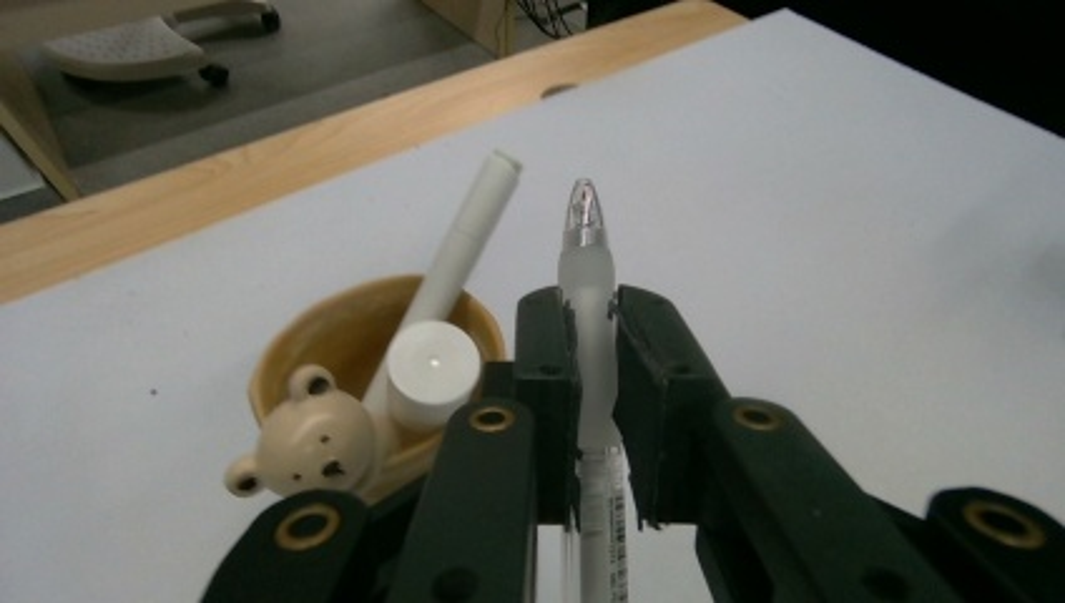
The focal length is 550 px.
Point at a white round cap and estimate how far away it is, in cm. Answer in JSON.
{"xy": [433, 358], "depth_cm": 14.5}
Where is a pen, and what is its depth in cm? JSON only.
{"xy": [586, 260], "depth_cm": 10.1}
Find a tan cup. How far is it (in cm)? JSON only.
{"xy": [337, 335], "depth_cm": 18.6}
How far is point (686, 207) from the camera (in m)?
0.34
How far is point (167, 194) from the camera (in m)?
0.35
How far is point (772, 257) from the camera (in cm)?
31.2
